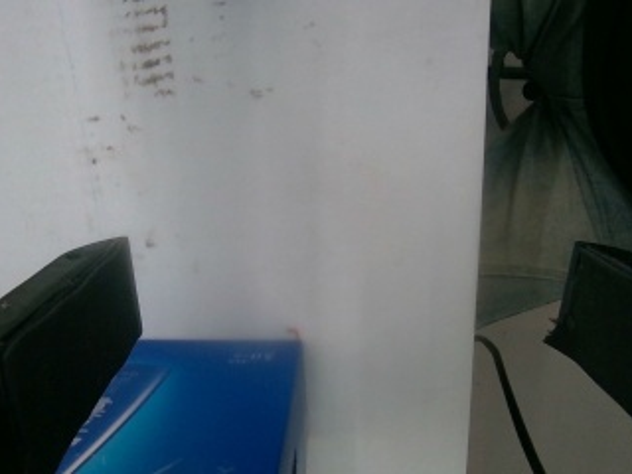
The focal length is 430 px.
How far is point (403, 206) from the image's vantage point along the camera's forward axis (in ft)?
1.067

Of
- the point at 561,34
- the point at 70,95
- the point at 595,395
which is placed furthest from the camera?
the point at 595,395

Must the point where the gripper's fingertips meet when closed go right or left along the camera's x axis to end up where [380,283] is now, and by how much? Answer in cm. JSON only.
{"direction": "right", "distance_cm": 4.3}

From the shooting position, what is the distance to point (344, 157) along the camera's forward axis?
31.8 cm

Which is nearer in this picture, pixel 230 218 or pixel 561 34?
pixel 230 218

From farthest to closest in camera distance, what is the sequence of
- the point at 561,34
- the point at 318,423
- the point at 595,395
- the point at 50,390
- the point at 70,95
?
the point at 595,395 → the point at 561,34 → the point at 318,423 → the point at 70,95 → the point at 50,390

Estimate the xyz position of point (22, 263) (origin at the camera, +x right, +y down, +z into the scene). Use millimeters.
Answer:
(-246, 22, 348)

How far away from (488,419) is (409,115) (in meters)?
1.064

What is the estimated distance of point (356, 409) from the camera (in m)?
0.367

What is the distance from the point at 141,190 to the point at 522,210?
36.6cm

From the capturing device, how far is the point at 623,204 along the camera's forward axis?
1.339ft

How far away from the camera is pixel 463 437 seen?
37.0cm

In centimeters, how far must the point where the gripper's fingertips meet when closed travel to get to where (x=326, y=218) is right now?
21.8

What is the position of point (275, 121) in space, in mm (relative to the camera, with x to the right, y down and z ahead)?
(-30, -85, 314)

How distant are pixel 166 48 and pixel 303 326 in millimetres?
236

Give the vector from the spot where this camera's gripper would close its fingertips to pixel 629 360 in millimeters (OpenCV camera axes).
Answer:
(47, 15, -37)

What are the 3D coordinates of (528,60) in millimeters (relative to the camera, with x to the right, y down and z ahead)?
(226, -189, 460)

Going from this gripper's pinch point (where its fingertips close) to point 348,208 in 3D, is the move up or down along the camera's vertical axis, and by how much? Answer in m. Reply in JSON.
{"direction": "up", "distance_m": 0.028}

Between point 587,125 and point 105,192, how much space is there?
439mm

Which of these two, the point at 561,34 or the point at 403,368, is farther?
the point at 561,34

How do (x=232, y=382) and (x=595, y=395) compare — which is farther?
(x=595, y=395)

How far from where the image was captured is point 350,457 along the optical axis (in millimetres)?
378

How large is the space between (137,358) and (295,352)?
0.122 metres

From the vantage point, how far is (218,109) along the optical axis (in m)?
0.313

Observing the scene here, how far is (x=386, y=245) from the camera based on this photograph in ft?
1.092

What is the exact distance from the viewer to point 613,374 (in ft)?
0.260

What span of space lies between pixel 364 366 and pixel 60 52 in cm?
33.9
